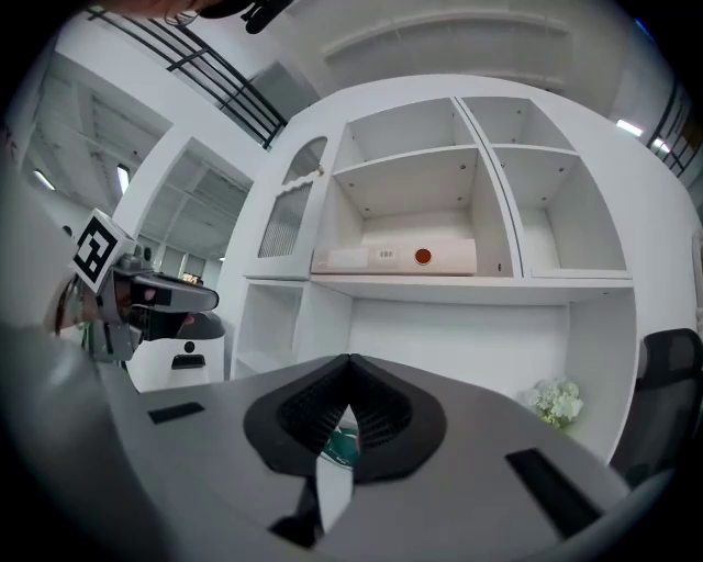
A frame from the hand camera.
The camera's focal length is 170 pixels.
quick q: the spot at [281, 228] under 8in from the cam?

no

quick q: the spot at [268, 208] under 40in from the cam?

yes

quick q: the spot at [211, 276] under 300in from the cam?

yes

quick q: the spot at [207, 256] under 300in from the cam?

yes

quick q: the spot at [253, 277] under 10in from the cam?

no

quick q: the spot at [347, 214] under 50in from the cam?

yes

